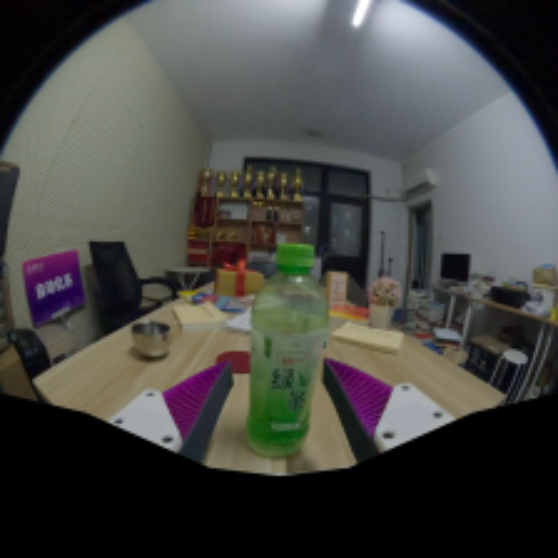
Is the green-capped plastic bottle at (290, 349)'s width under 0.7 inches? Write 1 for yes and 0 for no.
0

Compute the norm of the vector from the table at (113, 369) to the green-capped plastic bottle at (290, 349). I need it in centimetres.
33.7 centimetres

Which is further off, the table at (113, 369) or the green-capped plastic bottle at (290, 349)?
The table

